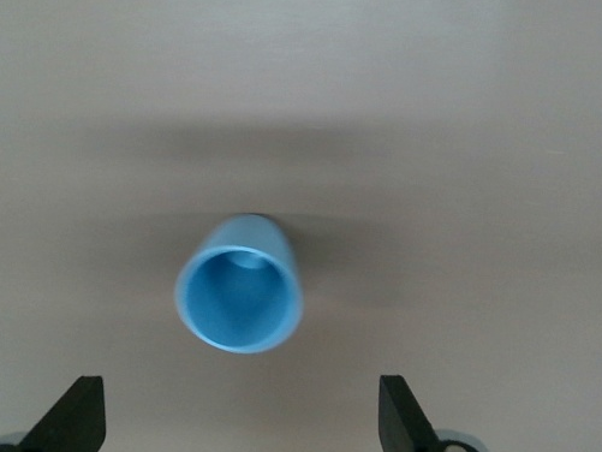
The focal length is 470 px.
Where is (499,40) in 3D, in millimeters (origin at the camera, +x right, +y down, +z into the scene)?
(148, -139, 351)

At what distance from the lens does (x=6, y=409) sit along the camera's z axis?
1.519ft

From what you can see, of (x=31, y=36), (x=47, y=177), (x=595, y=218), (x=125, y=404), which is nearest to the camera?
(x=31, y=36)

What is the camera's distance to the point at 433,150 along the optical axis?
0.379 meters

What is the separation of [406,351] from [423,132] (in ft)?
0.671

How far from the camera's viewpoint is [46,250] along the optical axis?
15.83 inches

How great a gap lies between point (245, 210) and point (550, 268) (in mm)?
270

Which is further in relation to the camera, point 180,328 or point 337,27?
point 180,328

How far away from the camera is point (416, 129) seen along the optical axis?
1.224ft

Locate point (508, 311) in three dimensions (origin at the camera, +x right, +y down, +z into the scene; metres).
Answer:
(0.187, 0.077, 0.433)

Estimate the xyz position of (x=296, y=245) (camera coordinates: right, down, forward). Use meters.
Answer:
(-0.005, 0.017, 0.407)

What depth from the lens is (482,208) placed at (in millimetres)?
398

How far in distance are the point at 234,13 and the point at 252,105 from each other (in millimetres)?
68

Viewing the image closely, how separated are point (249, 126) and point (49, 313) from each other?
0.259 m

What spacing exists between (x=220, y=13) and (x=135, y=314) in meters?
0.273

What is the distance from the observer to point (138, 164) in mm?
377

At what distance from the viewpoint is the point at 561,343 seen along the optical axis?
446mm

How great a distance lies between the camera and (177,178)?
0.382 meters

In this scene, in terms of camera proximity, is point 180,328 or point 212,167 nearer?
point 212,167

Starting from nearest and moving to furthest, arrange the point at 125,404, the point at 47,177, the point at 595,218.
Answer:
the point at 47,177
the point at 595,218
the point at 125,404

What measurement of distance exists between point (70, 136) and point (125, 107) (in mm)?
54

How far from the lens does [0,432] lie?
0.473 m

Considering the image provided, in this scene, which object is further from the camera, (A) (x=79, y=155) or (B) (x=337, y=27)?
(A) (x=79, y=155)
